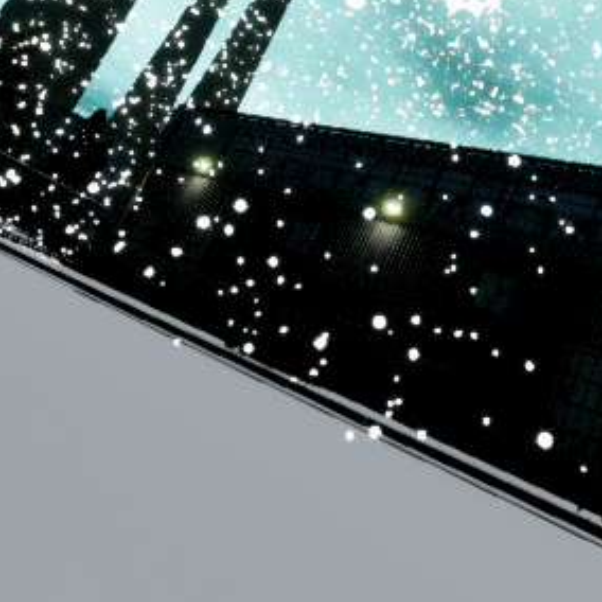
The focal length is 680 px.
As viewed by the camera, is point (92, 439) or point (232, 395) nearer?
point (92, 439)

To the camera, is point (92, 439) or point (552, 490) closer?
point (92, 439)

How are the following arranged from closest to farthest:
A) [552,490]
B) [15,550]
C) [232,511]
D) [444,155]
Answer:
[15,550] < [232,511] < [552,490] < [444,155]

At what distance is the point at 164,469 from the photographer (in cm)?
402

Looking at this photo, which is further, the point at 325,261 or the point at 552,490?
the point at 325,261

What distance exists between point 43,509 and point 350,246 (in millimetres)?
18757

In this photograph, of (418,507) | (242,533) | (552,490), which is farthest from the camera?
(552,490)

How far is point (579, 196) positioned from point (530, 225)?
1.53 metres

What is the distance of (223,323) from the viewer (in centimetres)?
2336

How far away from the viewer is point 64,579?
137 centimetres

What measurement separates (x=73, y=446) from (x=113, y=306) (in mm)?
15710

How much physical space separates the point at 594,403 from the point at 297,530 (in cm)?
1335

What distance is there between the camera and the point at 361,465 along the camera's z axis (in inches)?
316

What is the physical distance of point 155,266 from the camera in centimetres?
2655

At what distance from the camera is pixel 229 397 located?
9354mm

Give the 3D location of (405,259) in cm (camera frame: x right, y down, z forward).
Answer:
(311, -126, 1967)

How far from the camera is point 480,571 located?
480cm

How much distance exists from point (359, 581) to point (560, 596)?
2497 mm

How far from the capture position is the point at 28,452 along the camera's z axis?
3.28m

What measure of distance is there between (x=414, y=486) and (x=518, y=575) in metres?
2.95

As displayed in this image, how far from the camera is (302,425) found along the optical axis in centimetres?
982

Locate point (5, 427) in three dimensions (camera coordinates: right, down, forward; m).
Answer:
(-1.30, 0.51, 3.58)

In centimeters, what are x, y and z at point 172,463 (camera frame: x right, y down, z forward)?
(-65, 83, 418)
